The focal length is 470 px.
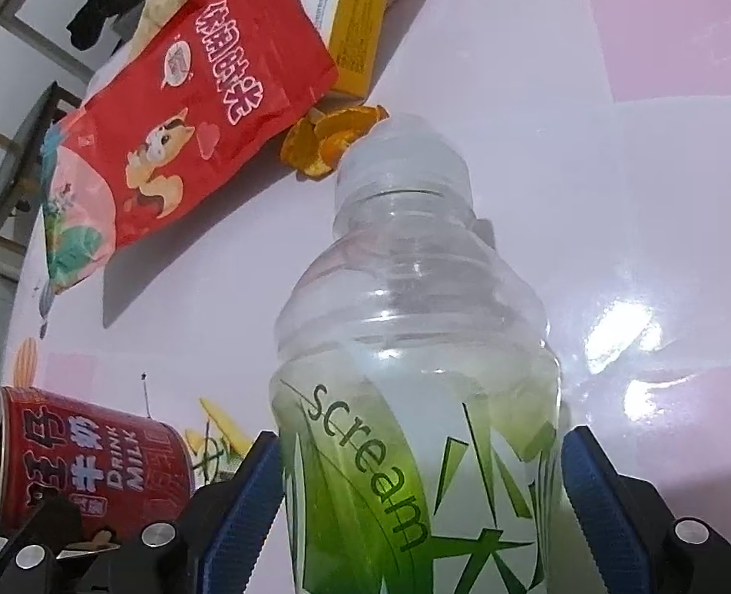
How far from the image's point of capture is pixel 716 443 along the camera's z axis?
3.92 inches

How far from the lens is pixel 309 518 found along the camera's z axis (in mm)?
90

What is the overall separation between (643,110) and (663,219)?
1.82 inches

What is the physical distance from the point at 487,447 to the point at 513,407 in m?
0.01

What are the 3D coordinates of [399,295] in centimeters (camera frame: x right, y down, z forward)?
(0.8, 0.0, 10.4)

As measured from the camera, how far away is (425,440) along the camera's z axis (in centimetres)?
8.4

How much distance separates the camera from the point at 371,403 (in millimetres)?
89

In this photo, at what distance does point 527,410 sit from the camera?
0.09 meters

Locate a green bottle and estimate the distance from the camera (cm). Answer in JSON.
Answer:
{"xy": [415, 470], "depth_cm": 8.1}

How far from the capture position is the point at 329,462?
8.8 centimetres

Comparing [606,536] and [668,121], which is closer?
[606,536]

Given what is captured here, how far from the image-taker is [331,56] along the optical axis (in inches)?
8.48

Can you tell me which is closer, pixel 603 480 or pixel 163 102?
pixel 603 480

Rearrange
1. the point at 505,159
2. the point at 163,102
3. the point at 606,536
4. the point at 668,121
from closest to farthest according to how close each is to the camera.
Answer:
the point at 606,536 < the point at 668,121 < the point at 505,159 < the point at 163,102

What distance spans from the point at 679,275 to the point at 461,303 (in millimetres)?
76

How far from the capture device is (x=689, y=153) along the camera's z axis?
128 mm

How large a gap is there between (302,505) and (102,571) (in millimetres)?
45

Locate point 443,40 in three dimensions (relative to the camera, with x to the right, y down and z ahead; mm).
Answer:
(35, -128, 207)
